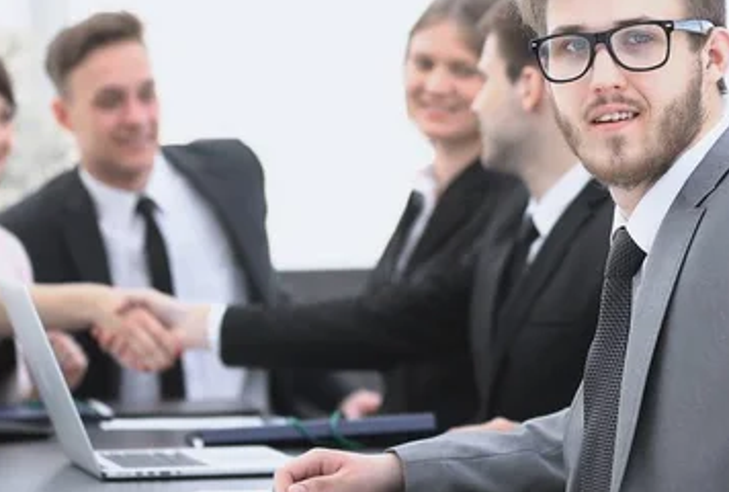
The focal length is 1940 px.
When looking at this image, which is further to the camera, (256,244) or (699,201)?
(256,244)

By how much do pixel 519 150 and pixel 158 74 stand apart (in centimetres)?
320

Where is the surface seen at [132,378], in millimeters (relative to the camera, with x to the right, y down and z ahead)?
(-572, 325, 4773)

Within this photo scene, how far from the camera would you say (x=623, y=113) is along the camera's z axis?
2169mm

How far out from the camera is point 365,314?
4.22 metres

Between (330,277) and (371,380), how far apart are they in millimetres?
344

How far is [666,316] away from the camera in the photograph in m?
2.09

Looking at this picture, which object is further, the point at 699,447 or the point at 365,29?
the point at 365,29

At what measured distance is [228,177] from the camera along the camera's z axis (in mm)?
5030

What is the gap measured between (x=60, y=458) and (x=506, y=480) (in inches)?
41.0

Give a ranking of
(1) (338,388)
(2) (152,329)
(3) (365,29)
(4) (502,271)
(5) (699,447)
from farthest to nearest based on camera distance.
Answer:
(3) (365,29) → (1) (338,388) → (2) (152,329) → (4) (502,271) → (5) (699,447)

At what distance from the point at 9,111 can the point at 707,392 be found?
3166mm

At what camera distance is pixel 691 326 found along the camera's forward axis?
6.78 feet

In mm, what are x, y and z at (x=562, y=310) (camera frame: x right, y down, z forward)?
(339, 110, 3338)

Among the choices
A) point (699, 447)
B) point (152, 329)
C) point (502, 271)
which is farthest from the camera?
point (152, 329)

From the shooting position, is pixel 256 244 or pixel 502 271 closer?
pixel 502 271

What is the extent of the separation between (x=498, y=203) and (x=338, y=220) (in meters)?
2.82

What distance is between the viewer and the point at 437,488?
2.45 metres

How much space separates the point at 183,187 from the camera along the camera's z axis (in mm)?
4982

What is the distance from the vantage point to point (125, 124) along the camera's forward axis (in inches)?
195

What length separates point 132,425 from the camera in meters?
3.81

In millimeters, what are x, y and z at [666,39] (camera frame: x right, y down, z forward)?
(336, -229, 2162)

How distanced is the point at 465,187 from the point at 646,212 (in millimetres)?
2009
